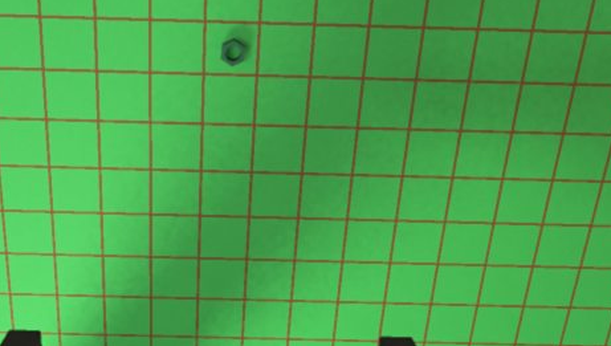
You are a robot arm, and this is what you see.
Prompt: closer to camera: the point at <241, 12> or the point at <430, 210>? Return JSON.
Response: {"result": "point at <241, 12>"}

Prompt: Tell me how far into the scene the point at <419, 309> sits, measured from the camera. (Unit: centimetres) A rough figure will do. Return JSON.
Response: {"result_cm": 49}

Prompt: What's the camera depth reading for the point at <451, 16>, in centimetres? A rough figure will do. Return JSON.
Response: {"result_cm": 41}

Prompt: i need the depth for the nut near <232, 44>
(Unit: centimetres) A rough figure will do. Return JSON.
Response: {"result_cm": 39}

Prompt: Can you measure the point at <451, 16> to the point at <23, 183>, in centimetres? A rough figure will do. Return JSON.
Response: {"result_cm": 26}

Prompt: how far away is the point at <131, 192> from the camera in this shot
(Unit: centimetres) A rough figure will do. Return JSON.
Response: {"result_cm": 43}

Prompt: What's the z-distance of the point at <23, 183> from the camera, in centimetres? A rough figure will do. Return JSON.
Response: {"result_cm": 42}

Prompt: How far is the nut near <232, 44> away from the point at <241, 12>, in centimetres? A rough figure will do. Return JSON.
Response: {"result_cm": 2}

